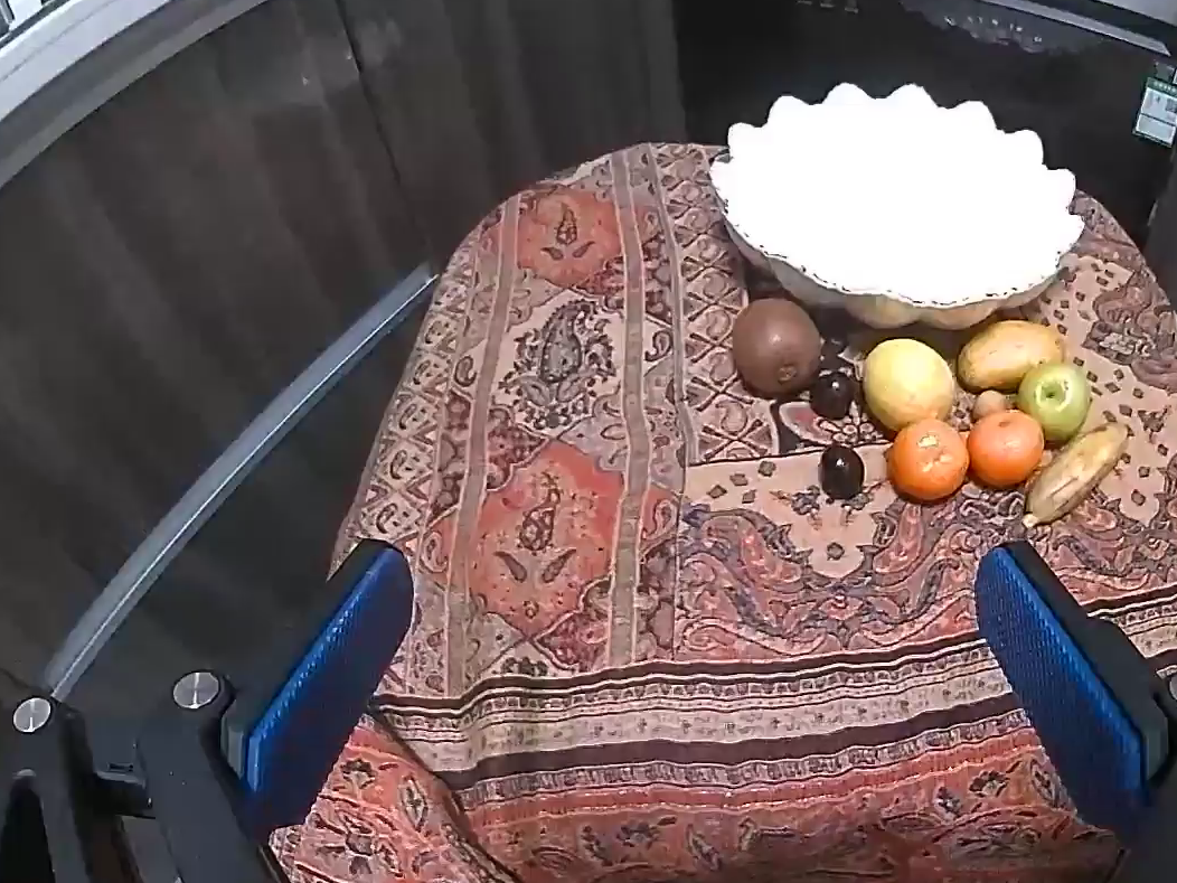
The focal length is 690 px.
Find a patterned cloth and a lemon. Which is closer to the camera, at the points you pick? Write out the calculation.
Patterned cloth: pixel (686, 703), depth ≈ 31.1 cm
Lemon: pixel (910, 384), depth ≈ 38.6 cm
Compare the depths: 31.1 < 38.6
Answer: patterned cloth
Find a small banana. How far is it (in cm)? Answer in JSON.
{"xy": [1095, 450], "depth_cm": 35.9}
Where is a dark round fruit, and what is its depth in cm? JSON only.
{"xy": [841, 466], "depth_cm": 38.2}
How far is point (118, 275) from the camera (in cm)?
36.8
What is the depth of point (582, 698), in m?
0.314
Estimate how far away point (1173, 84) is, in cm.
50.4
